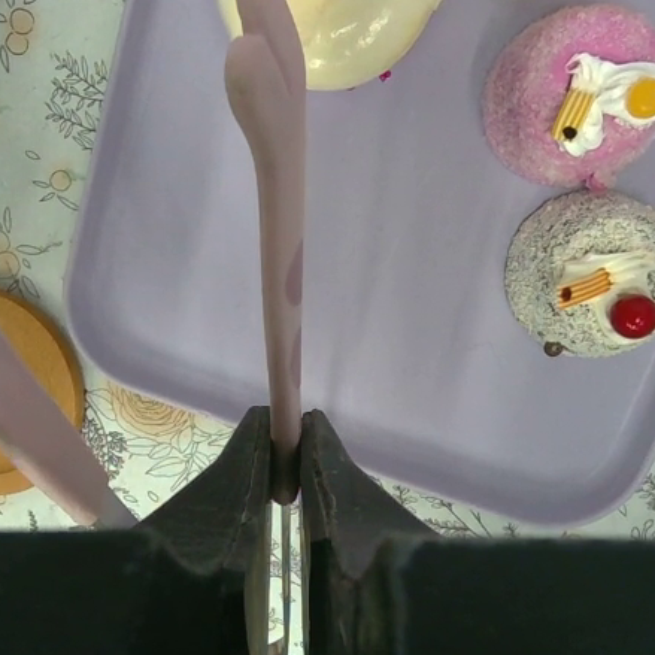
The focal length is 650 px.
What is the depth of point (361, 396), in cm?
24.5
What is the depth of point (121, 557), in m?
0.034
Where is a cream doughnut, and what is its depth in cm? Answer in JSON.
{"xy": [361, 20], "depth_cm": 19.0}
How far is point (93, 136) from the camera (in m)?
0.242
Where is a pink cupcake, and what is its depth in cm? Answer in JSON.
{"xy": [576, 94], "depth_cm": 18.3}
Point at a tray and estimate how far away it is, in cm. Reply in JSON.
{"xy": [515, 430], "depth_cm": 23.8}
